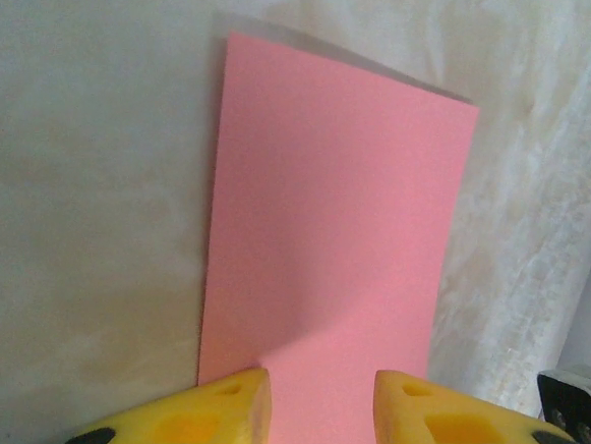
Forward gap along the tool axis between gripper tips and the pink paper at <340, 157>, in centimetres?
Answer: 2.0 centimetres in the pointing direction.
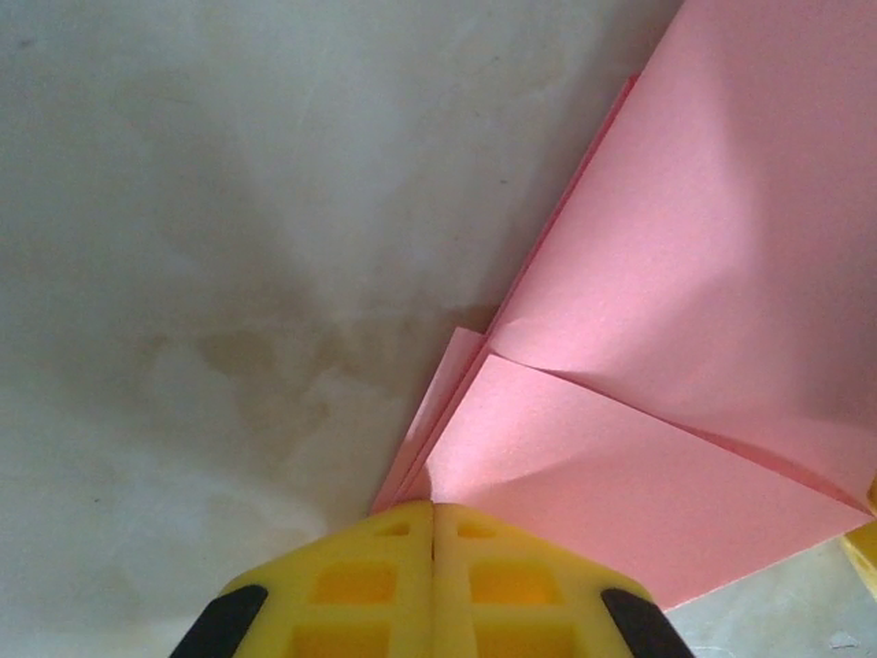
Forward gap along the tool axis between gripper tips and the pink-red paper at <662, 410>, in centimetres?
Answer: 1.3 centimetres in the pointing direction.
